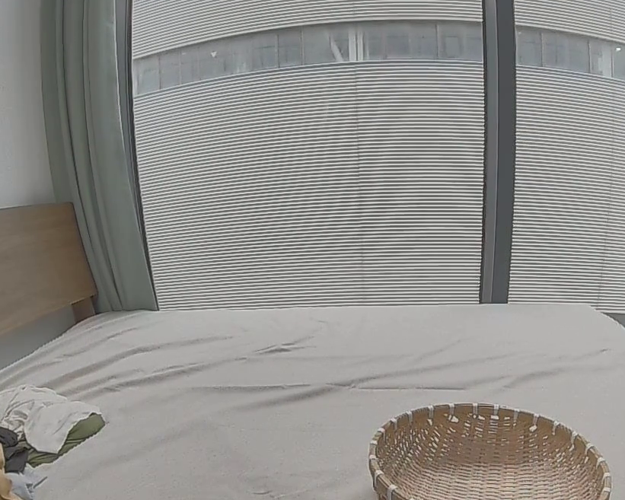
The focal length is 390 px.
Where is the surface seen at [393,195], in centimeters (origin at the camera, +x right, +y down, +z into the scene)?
(29.5, -20.9, 148.2)

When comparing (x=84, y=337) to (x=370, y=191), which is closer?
(x=84, y=337)

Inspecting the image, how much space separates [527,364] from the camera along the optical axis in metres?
0.761

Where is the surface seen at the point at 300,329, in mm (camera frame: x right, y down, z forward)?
(-38, 226, 1148)

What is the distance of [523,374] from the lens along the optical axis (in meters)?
0.713

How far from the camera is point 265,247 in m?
1.568

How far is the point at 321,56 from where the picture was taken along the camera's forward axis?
4.865ft

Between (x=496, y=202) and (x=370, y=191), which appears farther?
(x=370, y=191)

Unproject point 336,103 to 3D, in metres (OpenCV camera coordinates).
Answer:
(0.078, -0.543, 1.489)

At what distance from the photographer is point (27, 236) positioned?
1306 millimetres

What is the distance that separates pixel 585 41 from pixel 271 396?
1541 mm

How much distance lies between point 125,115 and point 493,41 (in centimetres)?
137.6

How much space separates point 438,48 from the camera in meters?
1.412

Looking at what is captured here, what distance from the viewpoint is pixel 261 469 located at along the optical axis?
49.8cm

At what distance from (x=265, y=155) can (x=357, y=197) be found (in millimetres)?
379

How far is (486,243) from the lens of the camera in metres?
1.379

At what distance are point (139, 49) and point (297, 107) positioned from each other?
0.742 meters

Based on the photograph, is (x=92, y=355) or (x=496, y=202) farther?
(x=496, y=202)

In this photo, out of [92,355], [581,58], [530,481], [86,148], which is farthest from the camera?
[86,148]

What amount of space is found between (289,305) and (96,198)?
2.842 ft

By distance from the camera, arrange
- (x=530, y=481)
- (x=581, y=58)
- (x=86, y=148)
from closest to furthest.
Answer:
(x=530, y=481) < (x=581, y=58) < (x=86, y=148)

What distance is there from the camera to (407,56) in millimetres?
1432

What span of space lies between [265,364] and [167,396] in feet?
0.759
